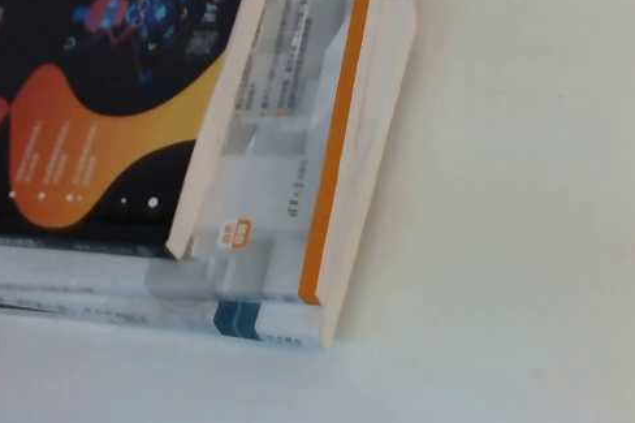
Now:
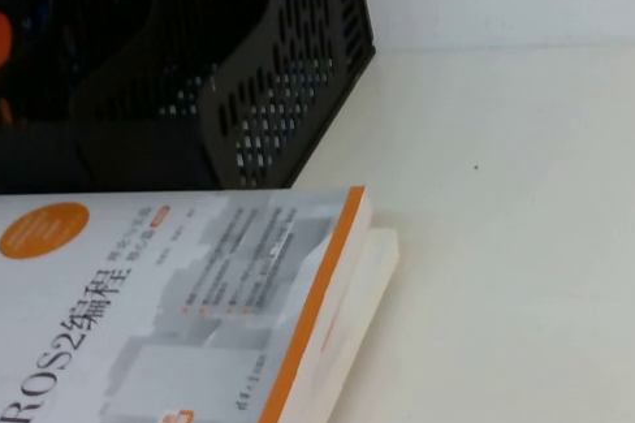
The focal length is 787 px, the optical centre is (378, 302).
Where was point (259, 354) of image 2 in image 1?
[300, 159]
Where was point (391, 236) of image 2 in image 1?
[407, 5]
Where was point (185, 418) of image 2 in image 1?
[244, 227]
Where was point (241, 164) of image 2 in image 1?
out of view
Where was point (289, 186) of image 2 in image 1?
out of view
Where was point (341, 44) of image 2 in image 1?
out of view
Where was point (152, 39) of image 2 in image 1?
out of view
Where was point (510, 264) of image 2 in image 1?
[530, 27]
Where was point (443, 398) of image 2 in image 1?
[471, 179]
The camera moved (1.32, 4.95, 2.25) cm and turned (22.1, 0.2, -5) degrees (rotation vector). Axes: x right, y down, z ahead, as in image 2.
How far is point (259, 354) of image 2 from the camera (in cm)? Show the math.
Match in image 1: (300, 159)
Lens distortion: small
Corrected for the turn = (300, 159) rotated by (-22.1, -0.2, 5) degrees = (296, 460)
Parallax in y = 460 − 354 = 106 px
Pixels from centre = 460 − 302 = 158 px
Depth = (focal length × move down − pixels from centre × move ahead) ÷ parallax = (787 × 4.95 − 158 × 2.25) ÷ 106 = (3895.65 − 355.5) ÷ 106 = 3540.15 ÷ 106 = 33.4 cm
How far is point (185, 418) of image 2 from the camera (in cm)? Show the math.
Match in image 1: (244, 227)
Lens distortion: small
Corrected for the turn = (244, 227) rotated by (-22.1, -0.2, 5) degrees = (230, 525)
Parallax in y = 525 − 418 = 107 px
Pixels from centre = 525 − 302 = 223 px
Depth = (focal length × move down − pixels from centre × move ahead) ÷ parallax = (787 × 4.95 − 223 × 2.25) ÷ 107 = (3895.65 − 501.75) ÷ 107 = 3393.9 ÷ 107 = 31.7 cm
